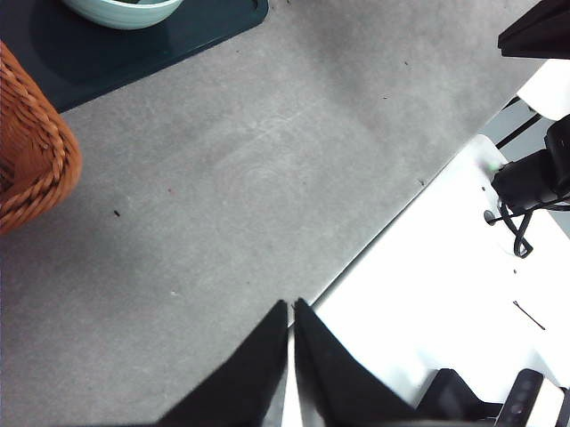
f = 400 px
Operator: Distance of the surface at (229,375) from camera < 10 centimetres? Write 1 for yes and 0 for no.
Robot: 1
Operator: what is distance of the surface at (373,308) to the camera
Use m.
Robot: That's 0.376 metres.
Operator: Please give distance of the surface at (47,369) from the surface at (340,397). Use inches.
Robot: It comes to 9.8 inches.
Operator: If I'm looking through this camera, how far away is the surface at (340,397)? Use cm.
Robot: I'd estimate 7.2 centimetres.
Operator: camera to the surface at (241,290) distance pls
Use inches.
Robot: Estimated at 12.8 inches.
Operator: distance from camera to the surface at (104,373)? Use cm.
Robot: The surface at (104,373) sits about 26.6 centimetres away.
